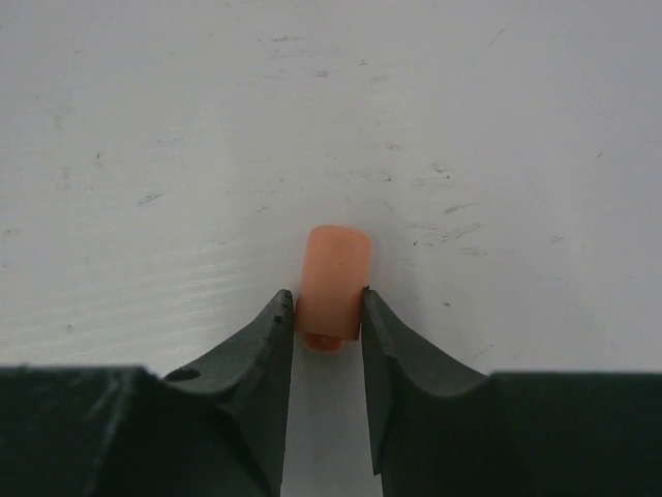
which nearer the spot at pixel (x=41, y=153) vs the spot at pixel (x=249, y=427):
the spot at pixel (x=249, y=427)
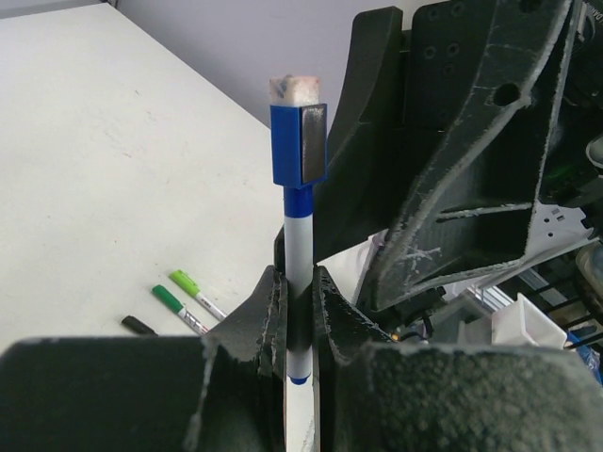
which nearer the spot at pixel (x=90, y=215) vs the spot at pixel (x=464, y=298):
the spot at pixel (x=90, y=215)
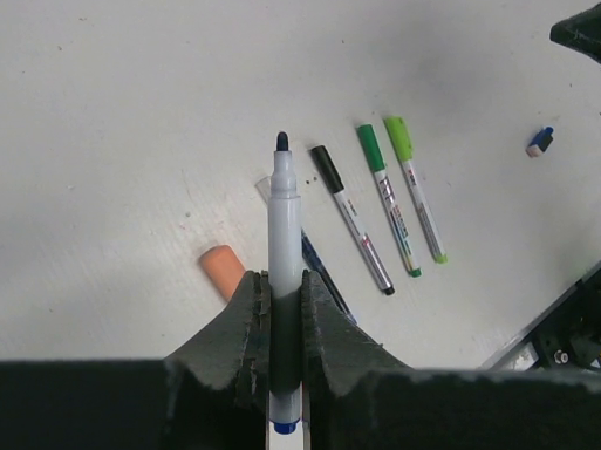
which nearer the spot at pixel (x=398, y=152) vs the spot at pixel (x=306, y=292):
the spot at pixel (x=306, y=292)
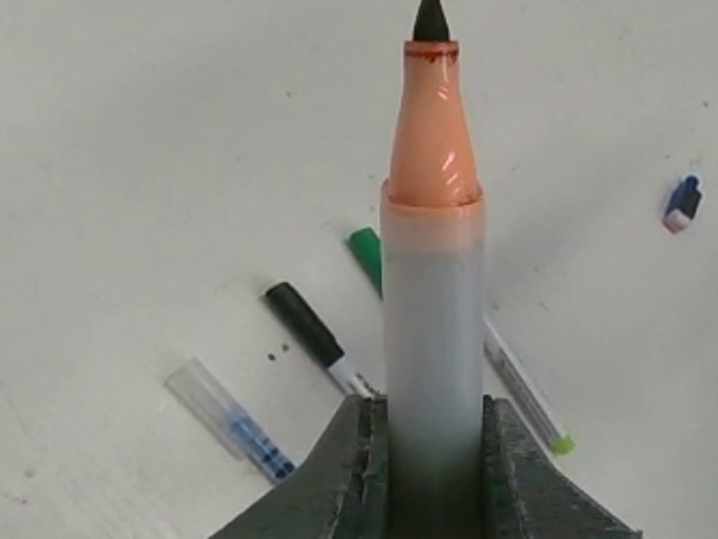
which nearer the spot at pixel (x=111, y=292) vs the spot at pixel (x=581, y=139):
the spot at pixel (x=111, y=292)
